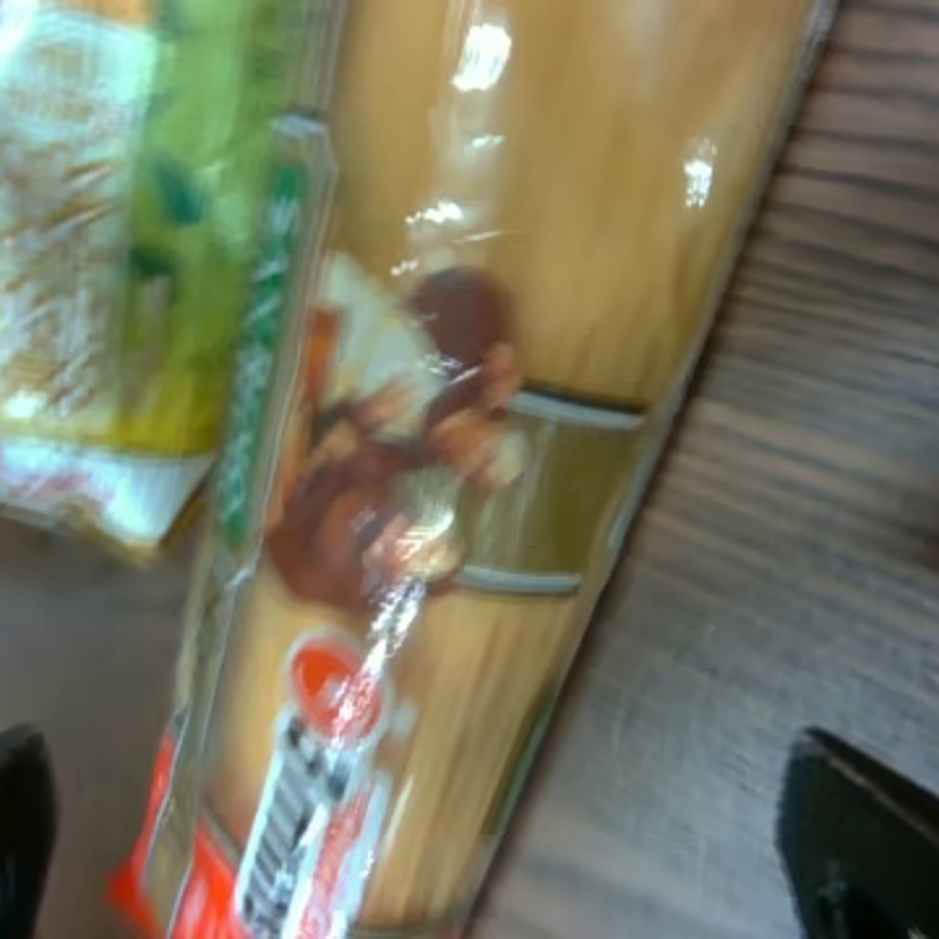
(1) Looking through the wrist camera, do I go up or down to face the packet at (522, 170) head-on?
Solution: Up.
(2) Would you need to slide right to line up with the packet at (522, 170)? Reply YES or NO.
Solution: YES.
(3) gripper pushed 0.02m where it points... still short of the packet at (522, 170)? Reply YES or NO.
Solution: YES.
